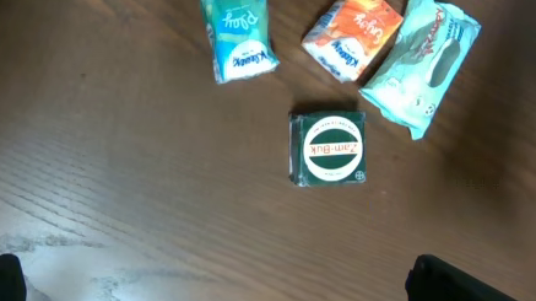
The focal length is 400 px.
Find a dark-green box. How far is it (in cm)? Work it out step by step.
Pixel: (328, 132)
Opposite edges: (290, 150), (363, 147)
Span in the image = sqrt((363 - 290)**2 + (150 - 147)**2) = 73 px
Physical span ~ 6.5 cm
Depth = focal length * physical span / span in the image = 400 * 6.5 / 73 = 35.6 cm
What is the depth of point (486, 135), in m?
0.40
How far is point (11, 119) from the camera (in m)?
0.32
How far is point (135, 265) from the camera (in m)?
0.34
